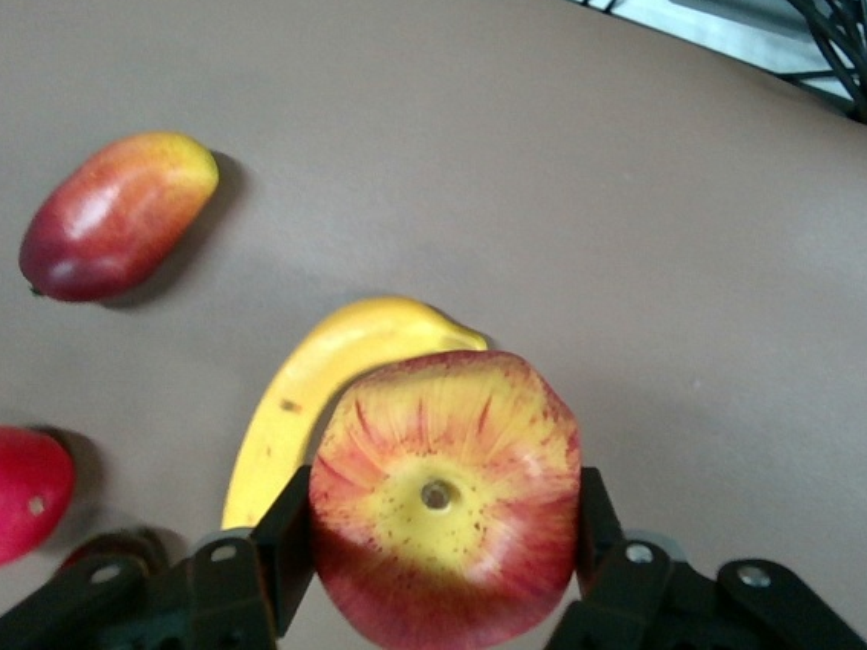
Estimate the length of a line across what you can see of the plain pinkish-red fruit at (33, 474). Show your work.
Actual size ≈ 6.4 cm
Endpoints: (33, 430), (33, 549)
Apparent size = 549 - 430 = 119 px
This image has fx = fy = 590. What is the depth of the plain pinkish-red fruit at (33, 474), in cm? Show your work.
Distance = focal length · actual size / apparent size = 590 · 6.4 / 119 = 31.7 cm
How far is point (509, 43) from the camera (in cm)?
36.2
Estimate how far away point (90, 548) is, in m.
0.321
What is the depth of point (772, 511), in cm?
34.1
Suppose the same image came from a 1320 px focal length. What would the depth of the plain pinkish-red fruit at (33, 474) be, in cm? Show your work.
Distance = focal length · actual size / apparent size = 1320 · 6.4 / 119 = 71.0 cm
